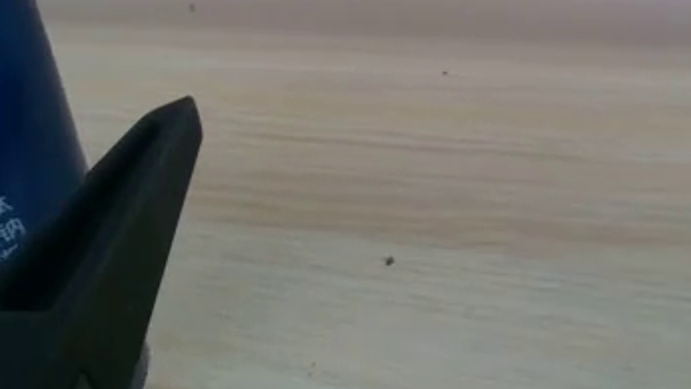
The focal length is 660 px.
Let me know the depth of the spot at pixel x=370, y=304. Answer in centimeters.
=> 21.3 cm
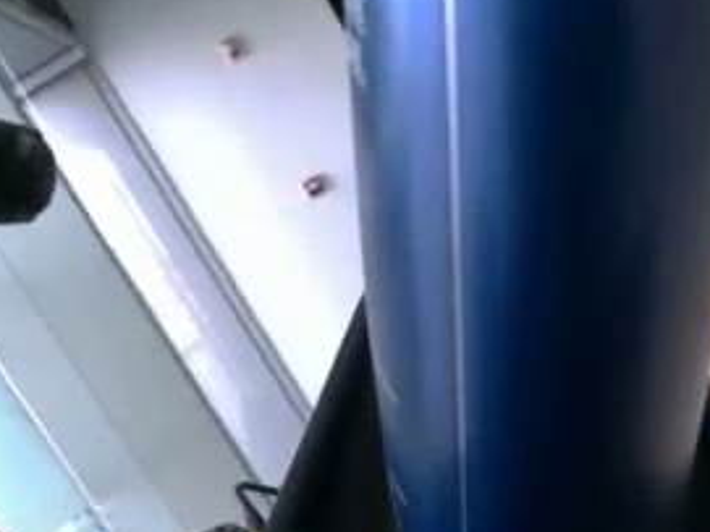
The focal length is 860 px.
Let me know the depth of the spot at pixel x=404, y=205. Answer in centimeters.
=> 5.7 cm
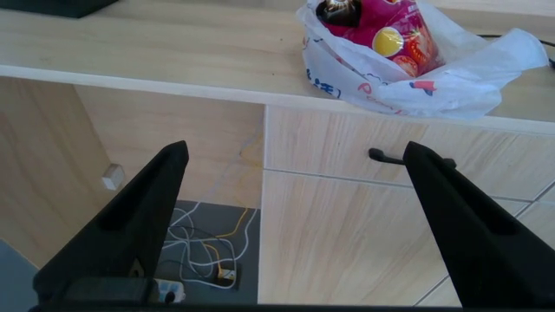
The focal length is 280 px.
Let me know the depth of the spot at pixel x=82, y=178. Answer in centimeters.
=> 104.4 cm
